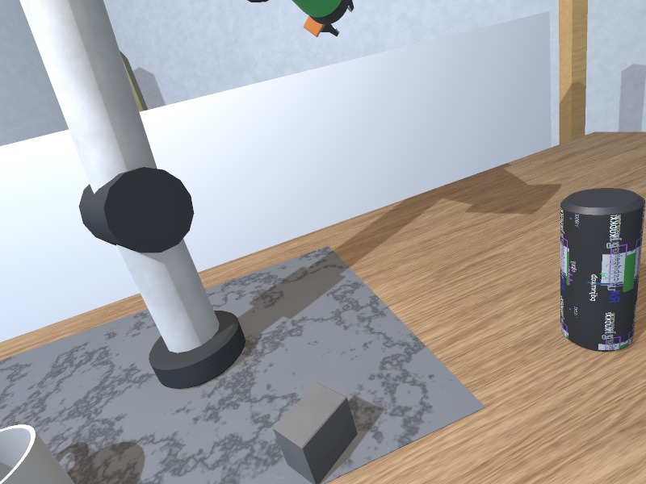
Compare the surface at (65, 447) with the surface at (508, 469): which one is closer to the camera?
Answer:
The surface at (508, 469).
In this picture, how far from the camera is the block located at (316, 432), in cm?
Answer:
About 25.8 centimeters.
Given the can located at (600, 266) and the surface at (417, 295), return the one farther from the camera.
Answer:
The surface at (417, 295).
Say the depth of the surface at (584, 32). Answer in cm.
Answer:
About 126.6 centimeters.
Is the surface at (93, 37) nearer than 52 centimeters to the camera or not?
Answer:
Yes.
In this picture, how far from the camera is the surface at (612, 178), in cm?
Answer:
About 65.0 centimeters.
